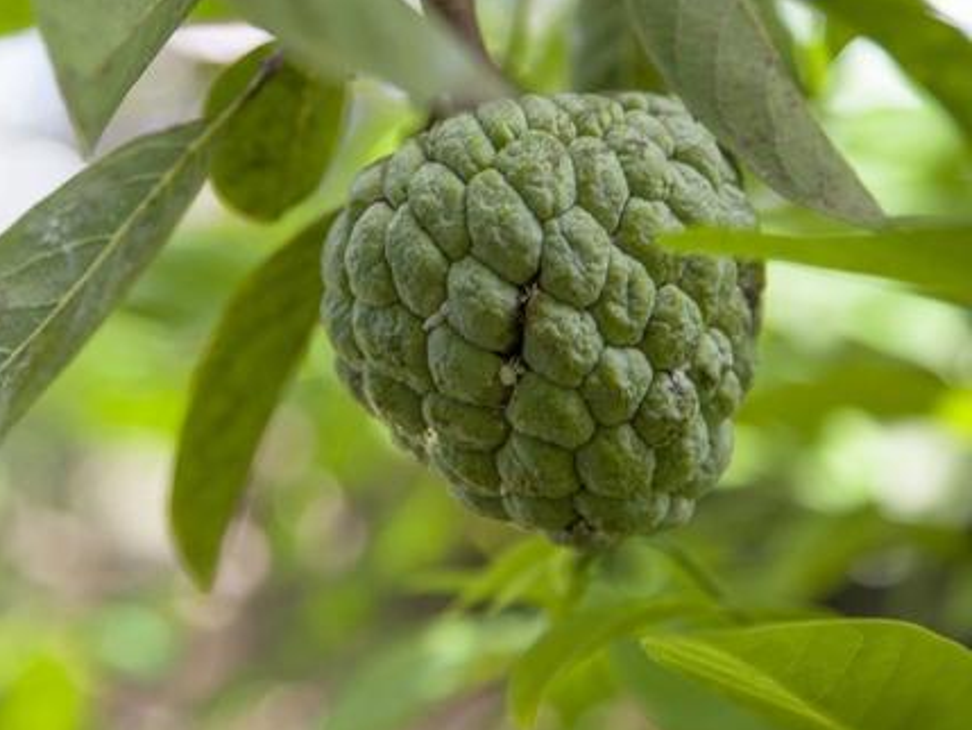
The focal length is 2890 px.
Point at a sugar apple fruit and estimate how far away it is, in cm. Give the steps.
Location: (549, 311)
Opposite edges: (445, 121), (671, 524)
Size in the image = √((671 - 445)² + (524 - 121)²) = 462 px
Real size ≈ 8.3 cm
Depth = focal length × real size / size in the image = 2890 × 8.3 / 462 = 51.9 cm
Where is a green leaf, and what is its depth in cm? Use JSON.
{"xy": [19, 323], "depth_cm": 53.0}
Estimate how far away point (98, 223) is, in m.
0.545
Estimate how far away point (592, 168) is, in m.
0.519
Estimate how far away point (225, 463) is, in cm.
61.1
